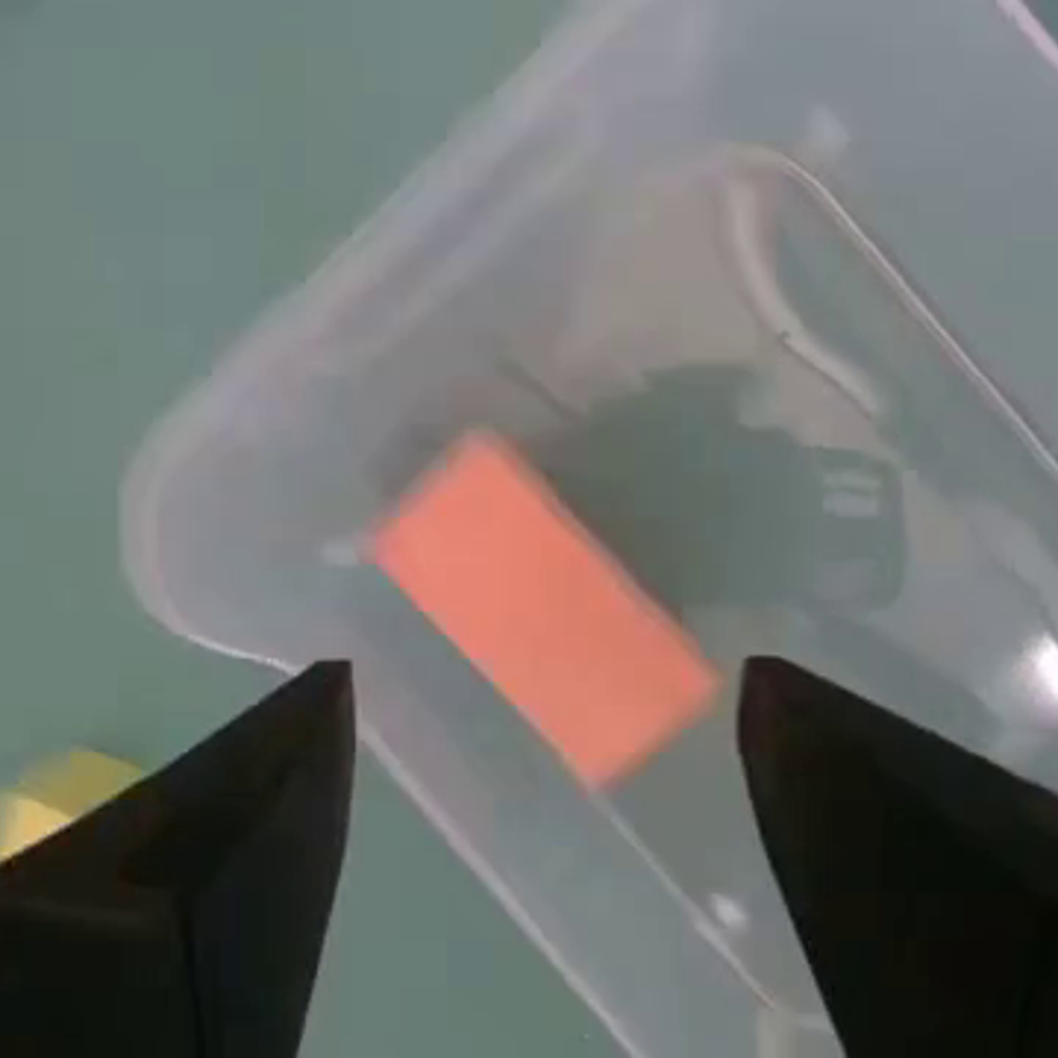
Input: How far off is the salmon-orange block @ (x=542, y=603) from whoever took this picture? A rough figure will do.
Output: about 18 centimeters
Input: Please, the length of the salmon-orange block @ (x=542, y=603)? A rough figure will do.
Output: about 7 centimeters
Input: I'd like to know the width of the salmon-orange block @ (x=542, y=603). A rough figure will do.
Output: about 3 centimeters
